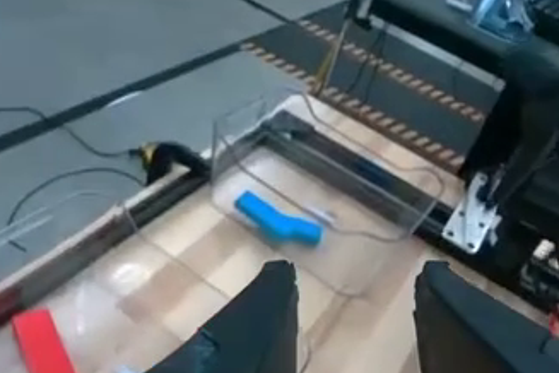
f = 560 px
Query: Distance from the end of the fingers to the red block at (47, 356), please. Use millimeters. Leave out the unit.
Result: 431
